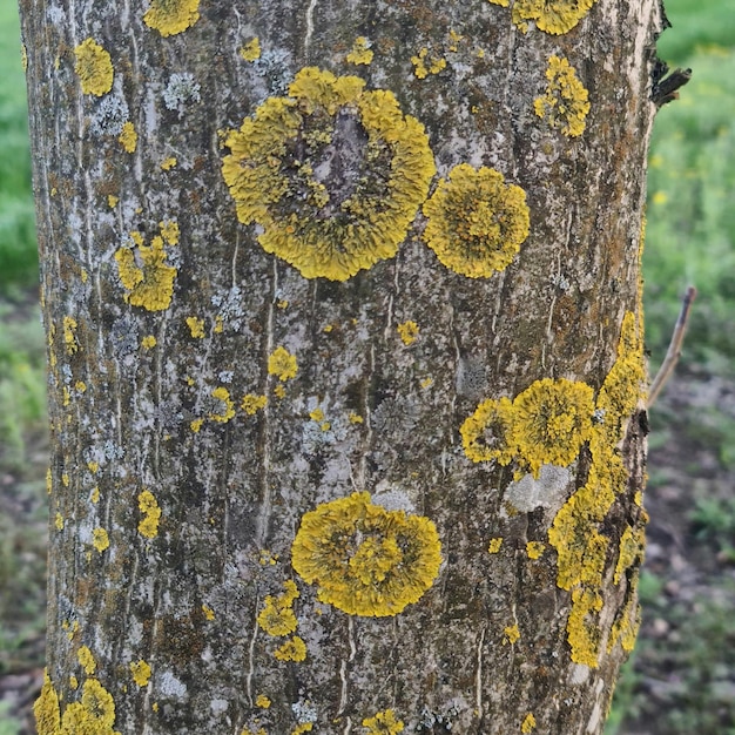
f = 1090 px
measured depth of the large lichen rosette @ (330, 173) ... 26.7cm
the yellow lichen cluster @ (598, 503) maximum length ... 9.8cm
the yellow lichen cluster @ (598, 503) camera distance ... 30.3cm
